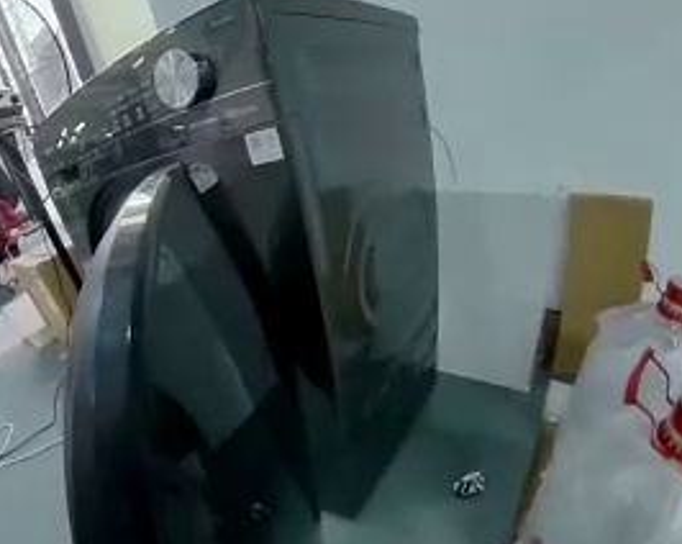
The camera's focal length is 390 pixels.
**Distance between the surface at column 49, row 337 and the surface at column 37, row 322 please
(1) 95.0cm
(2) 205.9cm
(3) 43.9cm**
(3)

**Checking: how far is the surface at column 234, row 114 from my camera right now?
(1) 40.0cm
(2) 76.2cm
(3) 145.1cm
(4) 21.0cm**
(1)

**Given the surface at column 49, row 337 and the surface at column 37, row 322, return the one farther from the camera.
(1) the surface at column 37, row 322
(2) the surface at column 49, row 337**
(1)

